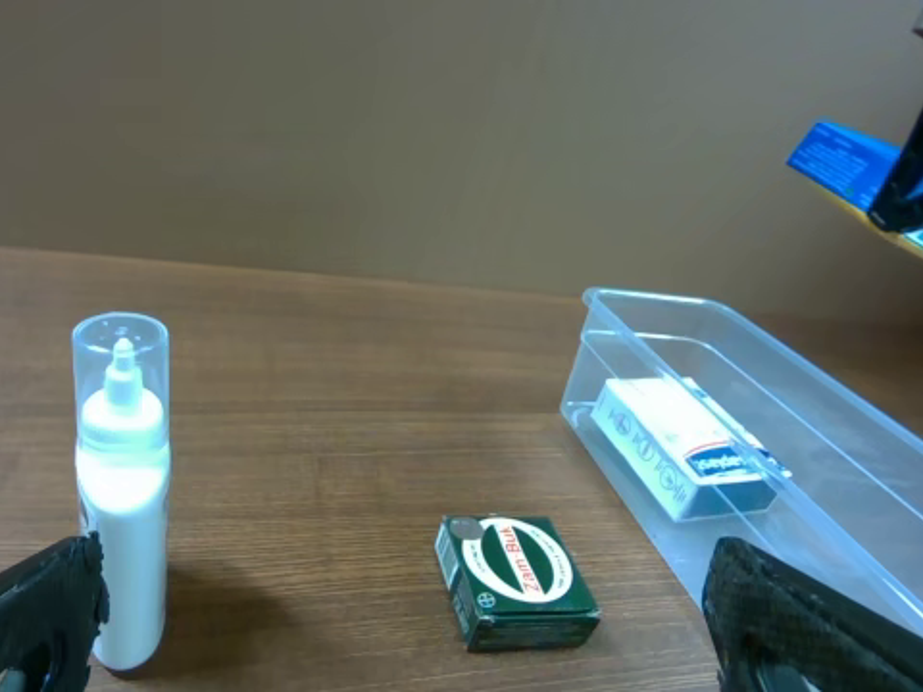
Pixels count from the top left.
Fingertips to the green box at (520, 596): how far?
213 mm in a straight line.

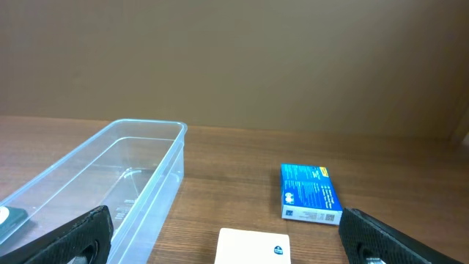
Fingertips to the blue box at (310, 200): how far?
283 mm in a straight line.

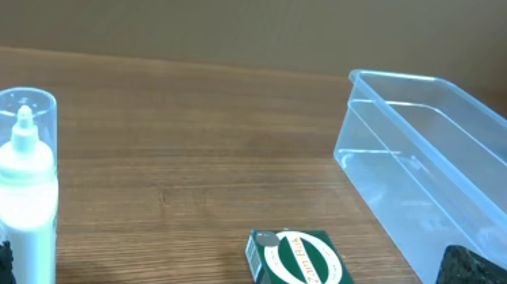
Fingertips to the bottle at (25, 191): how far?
139 mm in a straight line.

